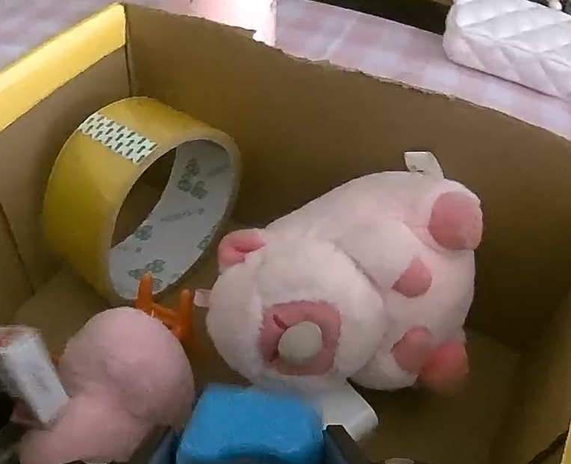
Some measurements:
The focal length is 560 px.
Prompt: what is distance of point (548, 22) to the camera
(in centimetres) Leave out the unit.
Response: 43.4

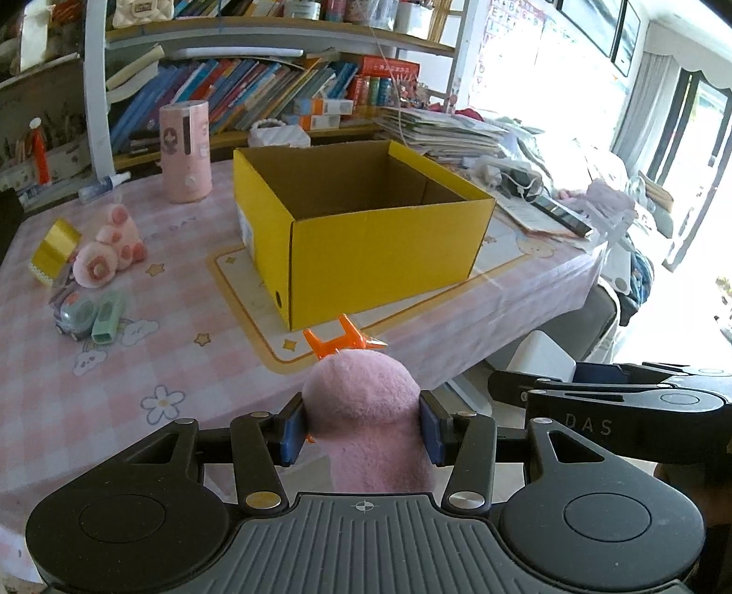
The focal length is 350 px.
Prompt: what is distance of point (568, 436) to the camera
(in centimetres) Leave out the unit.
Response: 7.7

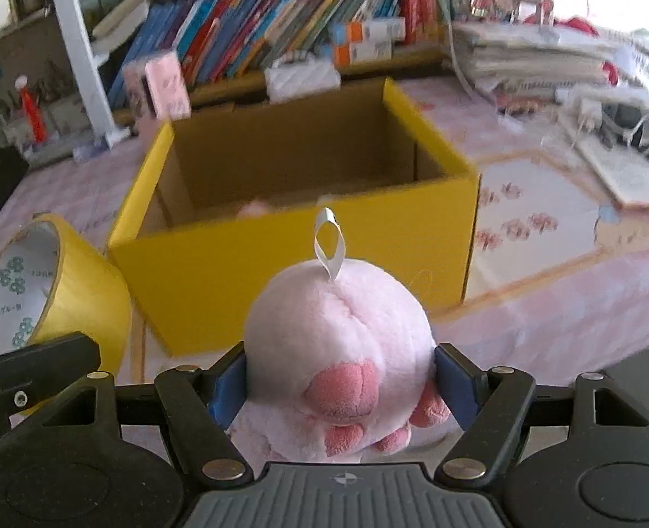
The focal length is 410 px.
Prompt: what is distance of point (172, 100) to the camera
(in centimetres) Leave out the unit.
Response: 50.4

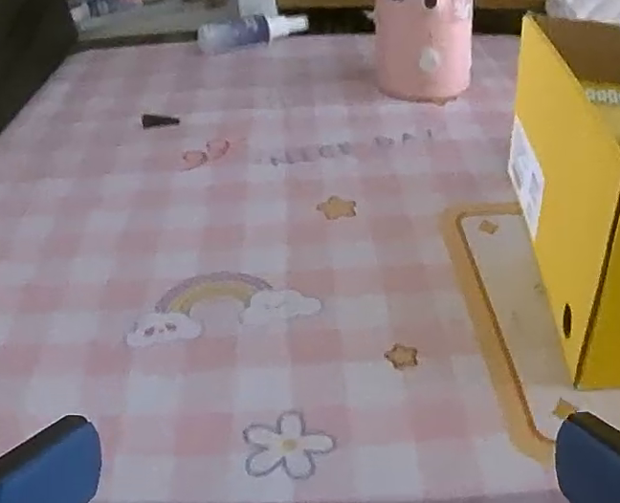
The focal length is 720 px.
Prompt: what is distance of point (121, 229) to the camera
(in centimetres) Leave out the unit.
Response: 45.4

